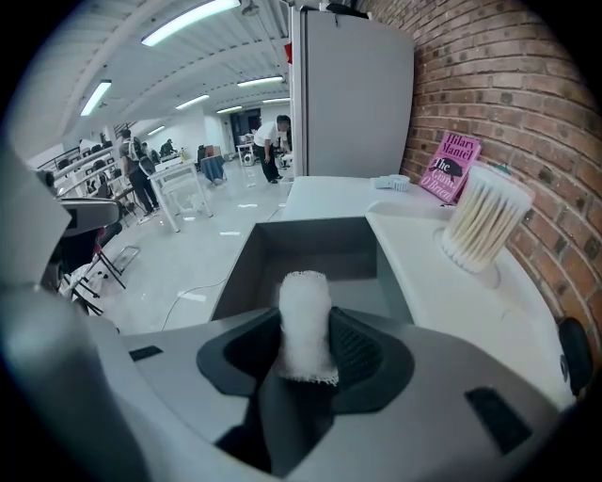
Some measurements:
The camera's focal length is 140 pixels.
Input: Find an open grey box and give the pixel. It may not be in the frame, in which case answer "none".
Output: <301, 247>
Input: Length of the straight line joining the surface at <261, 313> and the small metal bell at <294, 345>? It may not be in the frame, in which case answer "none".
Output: none
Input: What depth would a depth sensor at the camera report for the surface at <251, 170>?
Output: roughly 3760 mm
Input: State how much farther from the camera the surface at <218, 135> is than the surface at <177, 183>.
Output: roughly 2312 mm
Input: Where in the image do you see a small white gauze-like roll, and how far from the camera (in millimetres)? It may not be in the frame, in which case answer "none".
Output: <305, 315>, 97 mm
